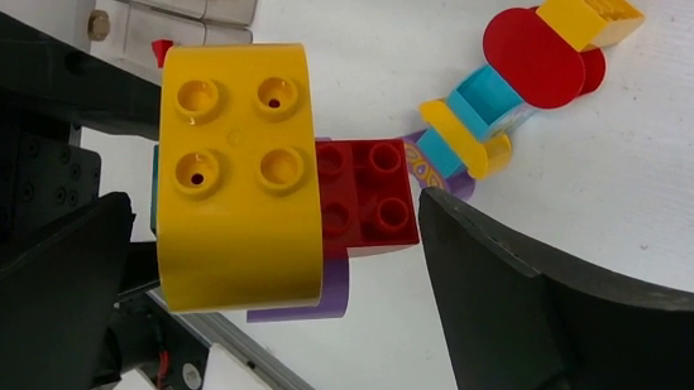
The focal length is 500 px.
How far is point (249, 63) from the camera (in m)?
0.112
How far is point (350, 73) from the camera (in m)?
0.415
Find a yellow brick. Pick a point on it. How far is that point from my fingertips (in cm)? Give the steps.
Where the fingertips would meet: at (274, 199), depth ~ 14.9 cm
Yellow brick: at (240, 235), depth ~ 9.9 cm
Forward = object depth - fingertip depth = 9.9 - 14.9 = -5.0 cm
Right of the fingertips ~ -0.5 cm
Down from the fingertips ~ 0.1 cm
Distance = sqrt(forward**2 + right**2 + down**2) = sqrt((-5.0)**2 + (-0.5)**2 + 0.1**2) = 5.0 cm
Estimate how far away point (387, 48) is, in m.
0.391
